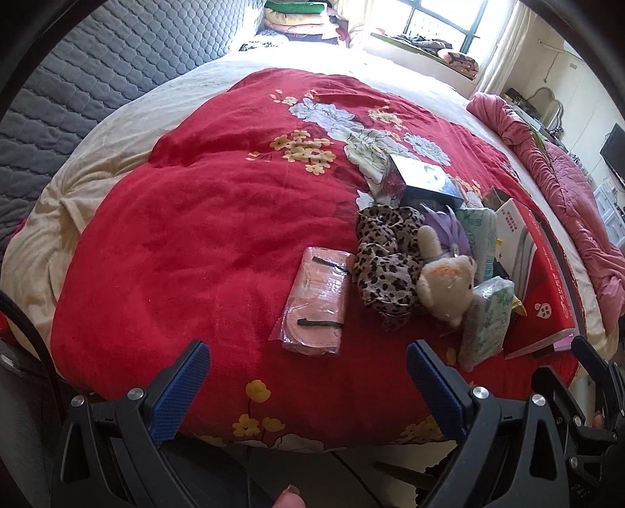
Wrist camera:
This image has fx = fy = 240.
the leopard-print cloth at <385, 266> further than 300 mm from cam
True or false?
false
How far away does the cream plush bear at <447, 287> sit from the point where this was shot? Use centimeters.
14.4 cm
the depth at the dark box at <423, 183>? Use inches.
8.5 in
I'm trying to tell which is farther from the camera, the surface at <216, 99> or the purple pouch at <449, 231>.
the surface at <216, 99>
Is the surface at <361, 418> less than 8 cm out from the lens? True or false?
false
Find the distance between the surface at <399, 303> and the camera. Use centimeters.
15.7 cm
